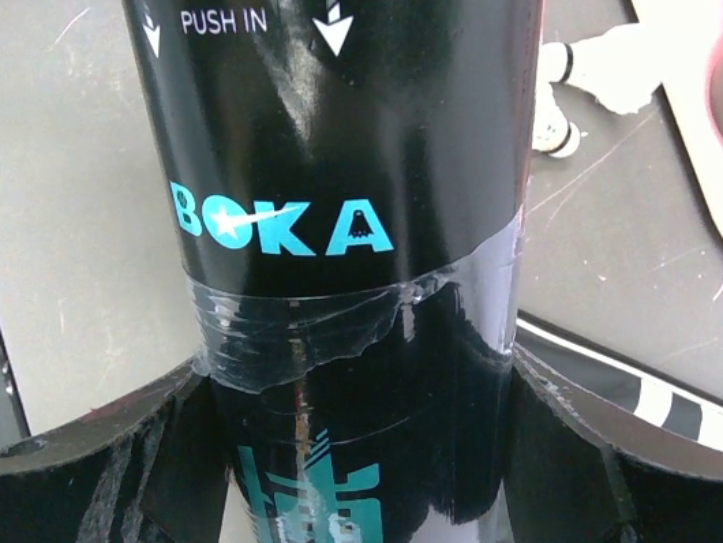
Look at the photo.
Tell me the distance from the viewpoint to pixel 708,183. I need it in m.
0.424m
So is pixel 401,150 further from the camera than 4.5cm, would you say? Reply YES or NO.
YES
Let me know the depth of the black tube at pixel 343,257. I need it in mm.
74mm
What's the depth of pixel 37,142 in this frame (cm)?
27.9cm
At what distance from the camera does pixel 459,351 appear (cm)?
8.9cm
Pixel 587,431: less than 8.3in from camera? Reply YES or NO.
YES
